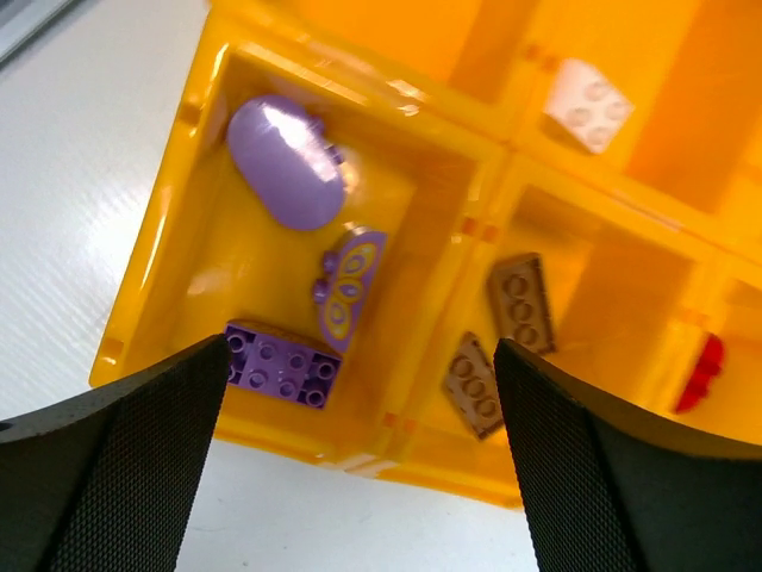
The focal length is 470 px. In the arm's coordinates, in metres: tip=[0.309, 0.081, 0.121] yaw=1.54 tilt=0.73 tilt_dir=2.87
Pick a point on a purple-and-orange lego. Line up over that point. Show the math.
Purple-and-orange lego: at (279, 364)
Going straight down, the gripper lands at: (329, 290)
Gap right in the image ≈ -0.026 m
Gap up in the image ≈ -0.037 m
Image right, in the arm's axes = (cos(yaw), sin(yaw)) = (cos(1.54), sin(1.54)) = (0.031, 1.000)
Image up, in the arm's axes = (-sin(yaw), cos(yaw)) = (-1.000, 0.031)
Move = gap right × image right + gap up × image up = -0.026 × (0.031, 1.000) + (-0.037) × (-1.000, 0.031) = (0.036, -0.027) m
Goal = tip + move = (0.309, 0.081) + (0.036, -0.027) = (0.345, 0.054) m
Length of the move = √(0.036² + (-0.027)²) = 0.045 m
Lined up already (within 0.02 m)? 0.045 ≥ 0.02, so no
